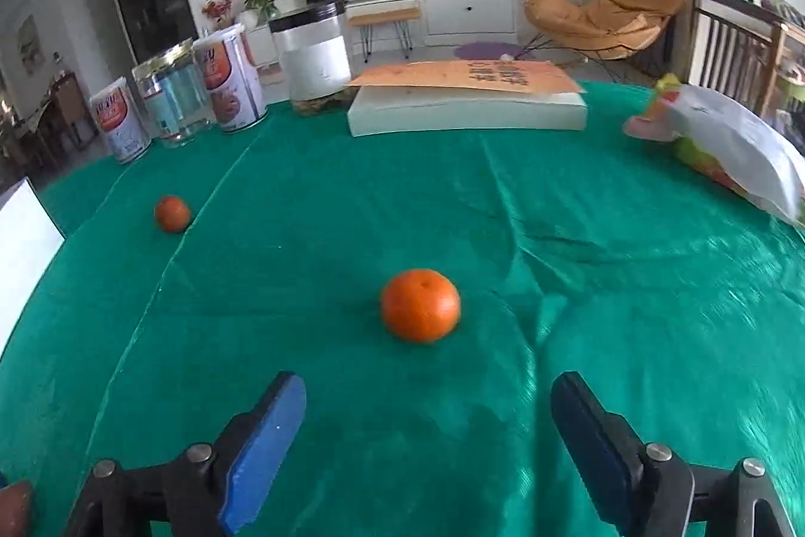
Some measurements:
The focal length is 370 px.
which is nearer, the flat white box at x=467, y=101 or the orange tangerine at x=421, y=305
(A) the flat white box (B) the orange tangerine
(B) the orange tangerine
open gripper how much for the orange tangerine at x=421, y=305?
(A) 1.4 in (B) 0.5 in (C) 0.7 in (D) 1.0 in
(A) 1.4 in
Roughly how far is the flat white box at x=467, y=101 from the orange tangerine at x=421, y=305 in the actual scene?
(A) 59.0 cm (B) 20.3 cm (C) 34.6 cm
(B) 20.3 cm
